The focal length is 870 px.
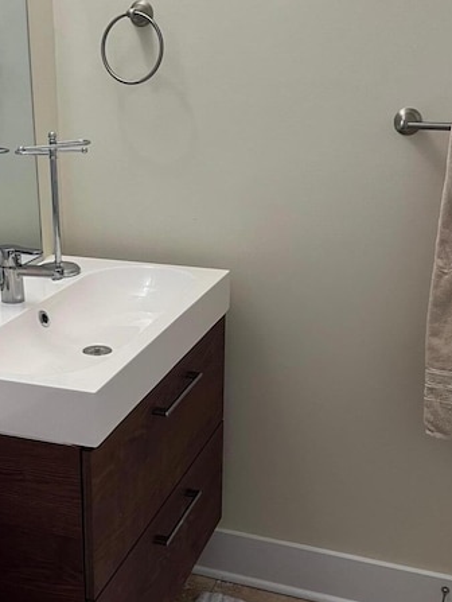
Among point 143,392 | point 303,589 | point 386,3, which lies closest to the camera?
point 143,392

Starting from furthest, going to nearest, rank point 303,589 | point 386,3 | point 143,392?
point 303,589, point 386,3, point 143,392

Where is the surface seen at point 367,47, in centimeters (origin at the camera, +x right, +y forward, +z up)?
(30, 189, 54)

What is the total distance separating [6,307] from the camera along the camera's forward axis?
175 centimetres

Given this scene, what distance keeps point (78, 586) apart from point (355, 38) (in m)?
1.25

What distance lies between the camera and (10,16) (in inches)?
74.4

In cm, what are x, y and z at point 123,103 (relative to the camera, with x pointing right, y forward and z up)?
(-25, 207, 47)

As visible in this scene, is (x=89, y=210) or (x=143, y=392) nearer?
(x=143, y=392)

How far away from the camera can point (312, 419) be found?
2163mm

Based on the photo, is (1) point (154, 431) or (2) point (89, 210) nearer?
(1) point (154, 431)

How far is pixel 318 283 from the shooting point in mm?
2063

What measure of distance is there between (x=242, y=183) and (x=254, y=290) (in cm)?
26

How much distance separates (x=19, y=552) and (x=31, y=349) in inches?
16.1

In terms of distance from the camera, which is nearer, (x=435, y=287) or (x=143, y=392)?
(x=143, y=392)

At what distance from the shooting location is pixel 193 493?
1.95 metres

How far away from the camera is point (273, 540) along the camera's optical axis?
7.48 ft

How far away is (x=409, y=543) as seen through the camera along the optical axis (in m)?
2.18

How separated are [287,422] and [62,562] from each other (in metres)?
0.88

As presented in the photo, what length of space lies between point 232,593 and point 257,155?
3.72ft

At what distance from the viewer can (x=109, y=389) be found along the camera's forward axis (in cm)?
138

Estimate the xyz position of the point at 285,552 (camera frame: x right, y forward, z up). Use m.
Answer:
(0.15, 2.27, -0.65)

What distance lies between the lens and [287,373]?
7.06 ft

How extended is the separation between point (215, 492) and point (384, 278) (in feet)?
2.22
